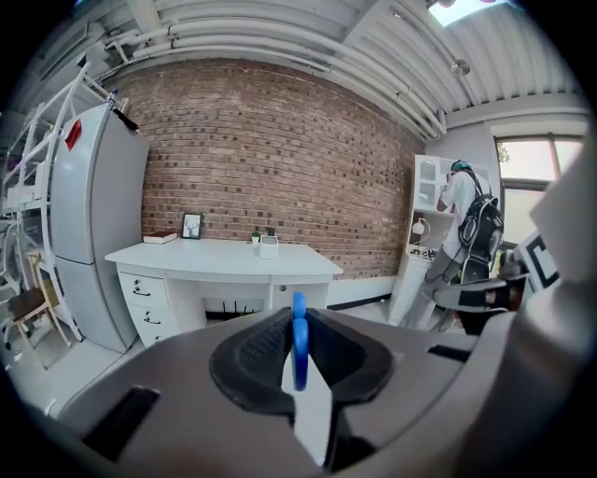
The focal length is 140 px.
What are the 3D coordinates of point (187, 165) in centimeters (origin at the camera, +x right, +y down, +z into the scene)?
(-88.6, -58.8, 88.5)

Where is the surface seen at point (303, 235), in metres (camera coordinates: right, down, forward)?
(0.047, -0.029, 1.280)

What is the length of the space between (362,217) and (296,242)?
78.5 cm

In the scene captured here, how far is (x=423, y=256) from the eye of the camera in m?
1.24

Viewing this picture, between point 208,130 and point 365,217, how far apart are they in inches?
68.04

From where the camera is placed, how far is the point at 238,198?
105.8cm

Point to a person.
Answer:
[454, 207]

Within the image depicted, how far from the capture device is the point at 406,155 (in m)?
1.56

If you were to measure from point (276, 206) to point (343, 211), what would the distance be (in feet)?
2.20

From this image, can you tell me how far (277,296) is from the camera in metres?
1.19

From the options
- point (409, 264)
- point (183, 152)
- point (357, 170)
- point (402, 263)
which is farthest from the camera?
point (402, 263)

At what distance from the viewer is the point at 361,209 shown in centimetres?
143.1

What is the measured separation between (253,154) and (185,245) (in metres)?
0.86

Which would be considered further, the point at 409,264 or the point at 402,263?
the point at 402,263

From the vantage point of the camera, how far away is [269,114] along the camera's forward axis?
3.257 feet

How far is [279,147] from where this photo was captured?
3.541 feet

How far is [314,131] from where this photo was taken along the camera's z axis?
3.733ft

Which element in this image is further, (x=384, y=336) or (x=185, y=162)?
(x=185, y=162)
